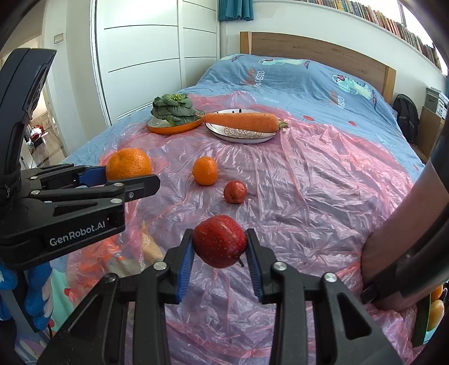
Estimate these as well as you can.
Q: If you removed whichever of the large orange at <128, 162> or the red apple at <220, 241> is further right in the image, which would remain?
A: the large orange
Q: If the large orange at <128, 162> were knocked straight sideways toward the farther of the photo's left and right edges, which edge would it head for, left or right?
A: right
